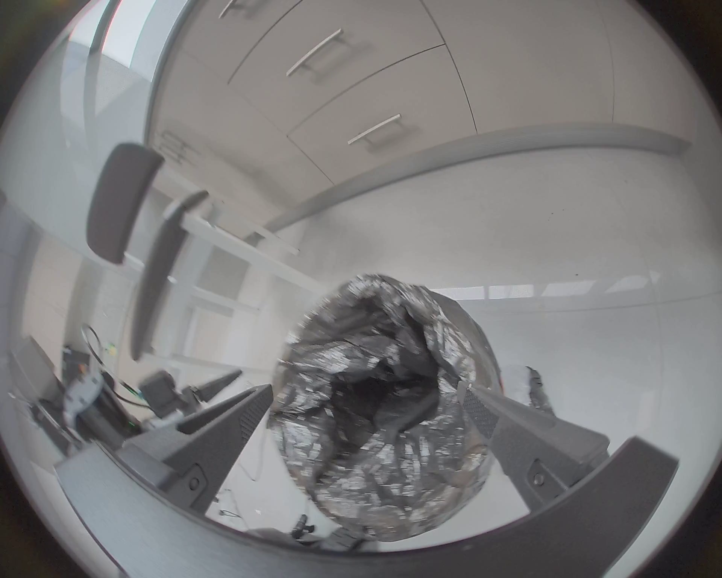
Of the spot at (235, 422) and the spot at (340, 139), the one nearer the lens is the spot at (235, 422).
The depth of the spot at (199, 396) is 7.5in.
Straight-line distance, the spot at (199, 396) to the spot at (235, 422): 9.3in.
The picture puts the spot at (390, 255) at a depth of 20.3in.
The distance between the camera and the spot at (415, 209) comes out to 20.6in.
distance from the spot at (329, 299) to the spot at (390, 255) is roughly 13.1in
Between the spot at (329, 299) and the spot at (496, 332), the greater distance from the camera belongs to the spot at (496, 332).
